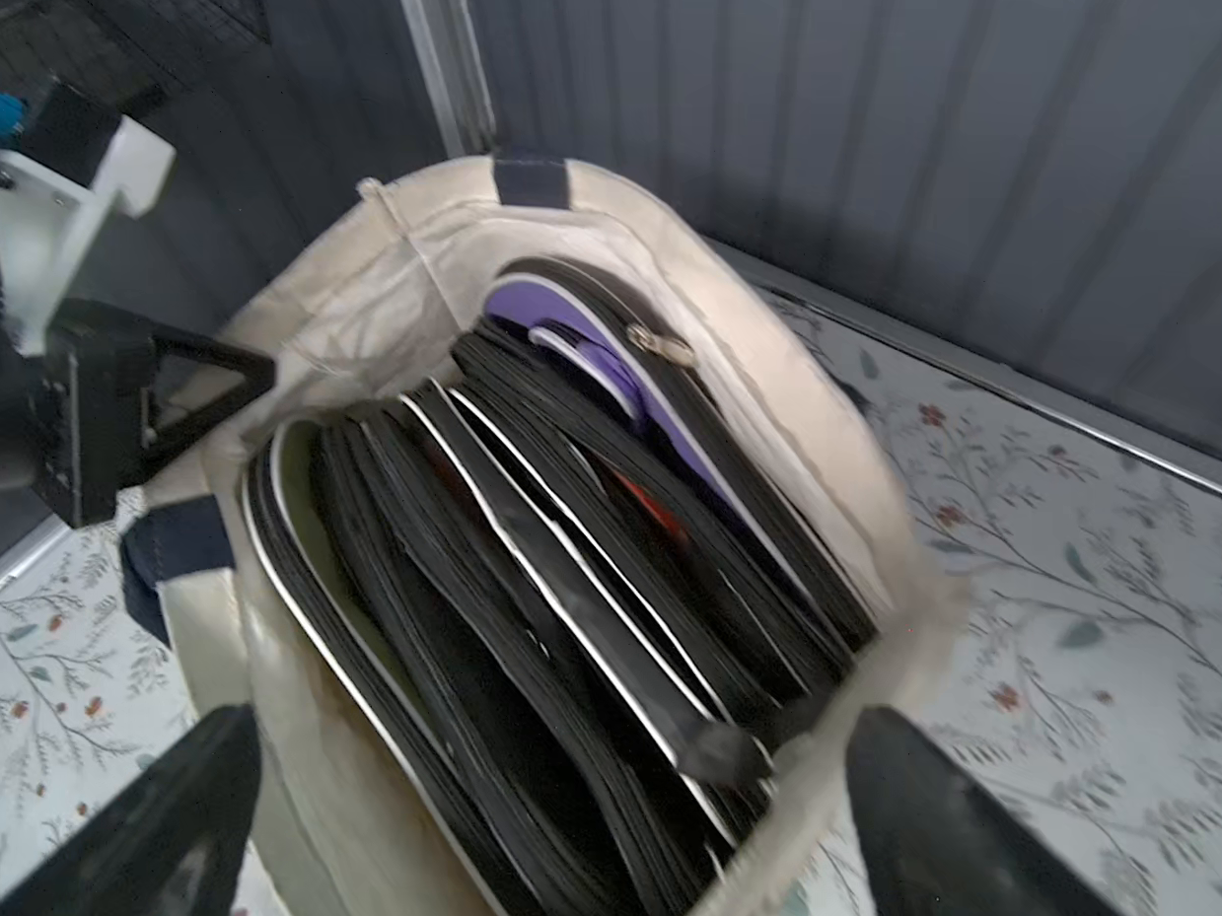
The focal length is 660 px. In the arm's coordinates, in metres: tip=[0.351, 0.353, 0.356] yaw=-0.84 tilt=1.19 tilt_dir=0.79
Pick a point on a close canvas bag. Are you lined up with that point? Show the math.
Close canvas bag: pixel (356, 319)
Going straight down, the gripper lands at: (639, 895)
Offset right in the picture ≈ -0.129 m
Offset up in the picture ≈ 0.222 m
Picture right, in the arm's axes = (cos(yaw), sin(yaw)) = (cos(-0.84), sin(-0.84)) = (0.667, -0.745)
Picture up, in the arm's axes = (-sin(yaw), cos(yaw)) = (0.745, 0.667)
Move = offset right · picture right + offset up · picture up = -0.129 · (0.667, -0.745) + 0.222 · (0.745, 0.667) = (0.079, 0.244) m
Target = tip + move = (0.351, 0.353) + (0.079, 0.244) = (0.430, 0.597) m
Length of the move = √(0.079² + 0.244²) = 0.256 m
Lined up (within 0.02 m)? 0.256 ≥ 0.02, so no
